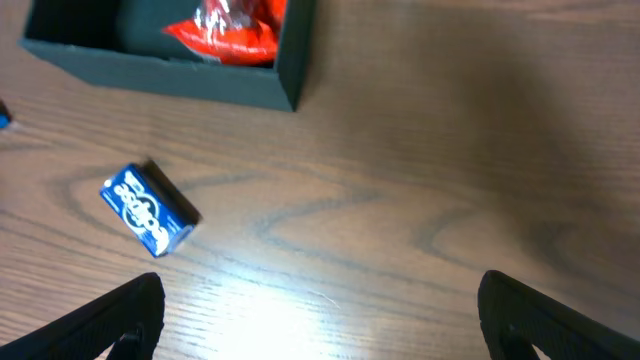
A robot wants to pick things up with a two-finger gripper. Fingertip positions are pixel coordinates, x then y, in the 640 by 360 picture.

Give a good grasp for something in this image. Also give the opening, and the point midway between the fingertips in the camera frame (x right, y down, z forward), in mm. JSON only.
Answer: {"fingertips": [[129, 233], [177, 187]], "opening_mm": 58, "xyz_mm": [-144, 28, 284]}

